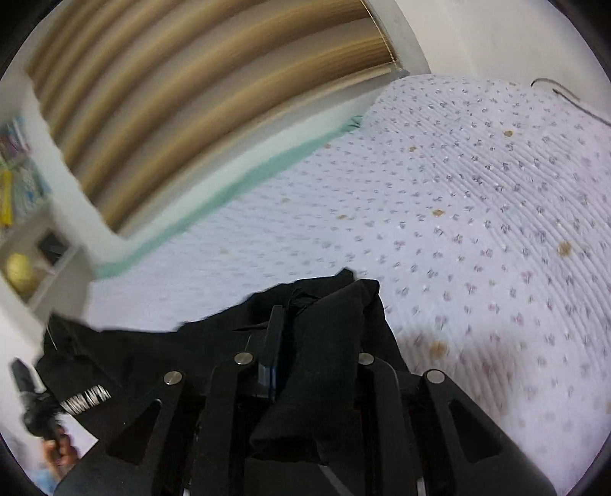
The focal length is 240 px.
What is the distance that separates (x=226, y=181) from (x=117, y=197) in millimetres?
506

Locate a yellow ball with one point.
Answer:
(19, 267)

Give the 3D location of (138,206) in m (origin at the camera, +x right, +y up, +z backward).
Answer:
(-0.686, 0.217, -0.790)

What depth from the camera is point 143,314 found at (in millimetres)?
592

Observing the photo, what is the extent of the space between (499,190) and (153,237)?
1.161 meters

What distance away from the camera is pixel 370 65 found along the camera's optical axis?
573 millimetres

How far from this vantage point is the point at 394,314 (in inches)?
10.52

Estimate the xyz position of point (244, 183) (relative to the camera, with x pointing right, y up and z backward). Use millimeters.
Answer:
(-197, 254, -752)

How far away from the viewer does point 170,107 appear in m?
0.572

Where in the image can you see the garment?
(86, 399)

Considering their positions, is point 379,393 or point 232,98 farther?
point 232,98

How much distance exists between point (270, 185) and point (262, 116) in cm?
25.9

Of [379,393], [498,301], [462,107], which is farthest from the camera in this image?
[462,107]

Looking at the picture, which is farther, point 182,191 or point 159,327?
point 182,191

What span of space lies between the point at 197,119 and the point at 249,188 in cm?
31.4

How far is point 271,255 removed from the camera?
1.616 feet

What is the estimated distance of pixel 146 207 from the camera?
0.803 meters

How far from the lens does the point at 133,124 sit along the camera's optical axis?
1.861ft

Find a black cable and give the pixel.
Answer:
(564,96)

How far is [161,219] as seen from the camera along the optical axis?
2.799 feet
